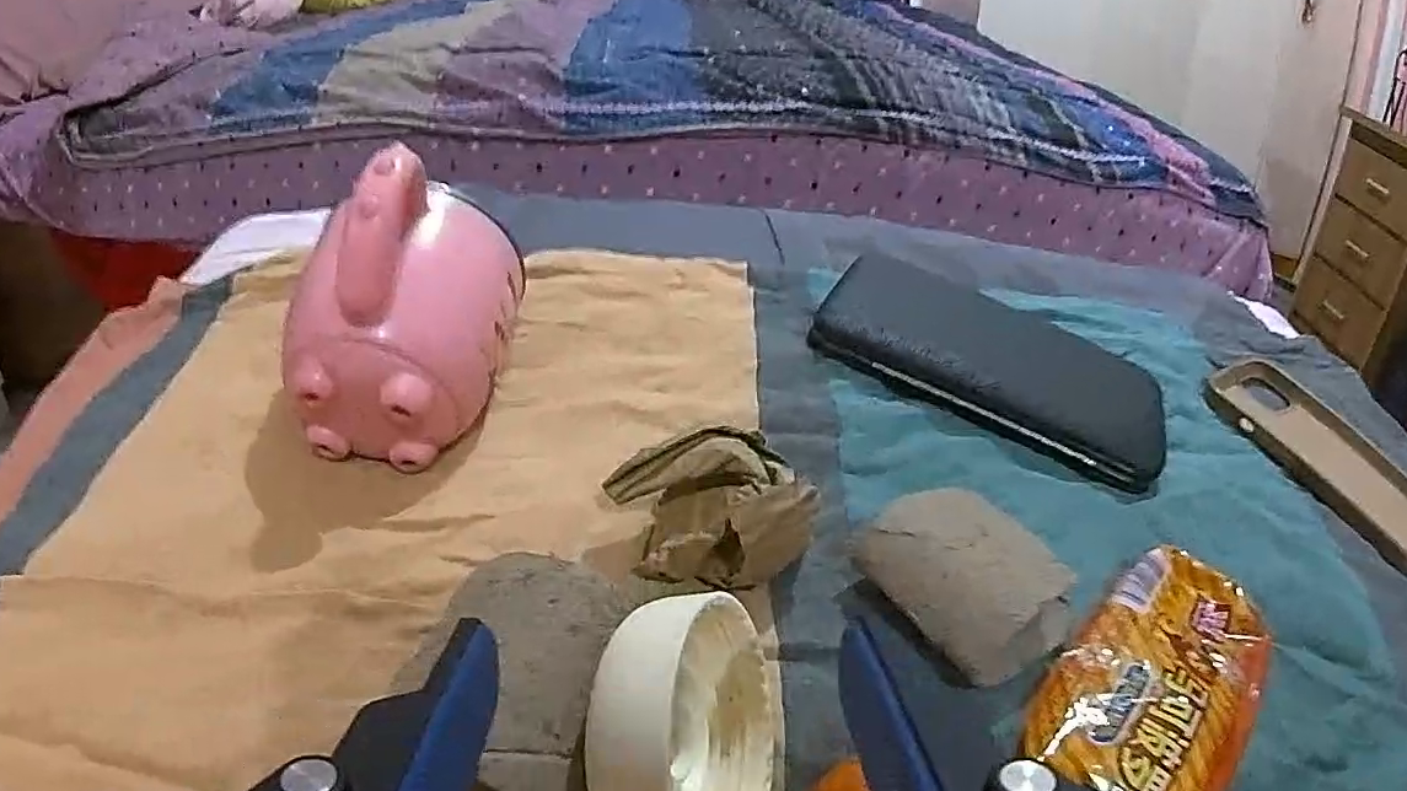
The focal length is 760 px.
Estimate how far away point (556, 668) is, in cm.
13.9
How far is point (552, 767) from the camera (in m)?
0.124
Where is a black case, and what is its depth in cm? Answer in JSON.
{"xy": [992, 382], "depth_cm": 27.0}
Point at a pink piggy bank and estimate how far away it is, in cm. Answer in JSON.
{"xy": [402, 345], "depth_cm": 20.5}
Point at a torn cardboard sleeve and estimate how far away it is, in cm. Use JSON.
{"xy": [967, 587], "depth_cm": 18.2}
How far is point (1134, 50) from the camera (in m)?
1.759
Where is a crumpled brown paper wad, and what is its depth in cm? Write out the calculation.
Location: (721, 505)
Endpoints: (643, 540), (802, 477)
Size in the image = sqrt((802 - 643)**2 + (540 - 477)**2) = 171 px
Physical size ~ 4.6 cm
Distance = focal length * physical size / size in the image = 760 * 4.6 / 171 = 20.4 cm
